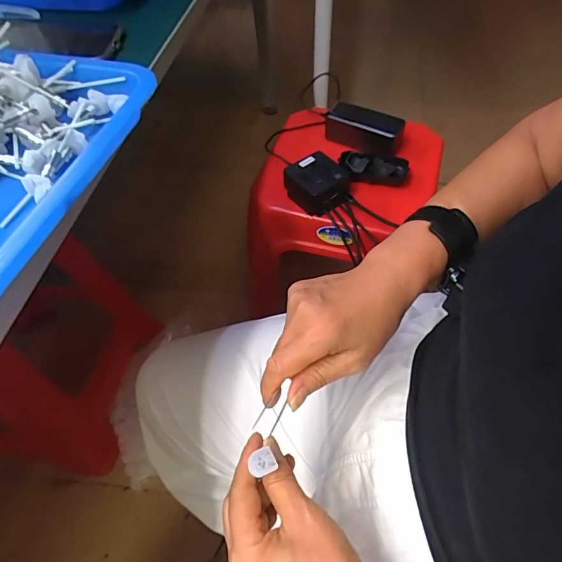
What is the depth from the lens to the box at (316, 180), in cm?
63.3
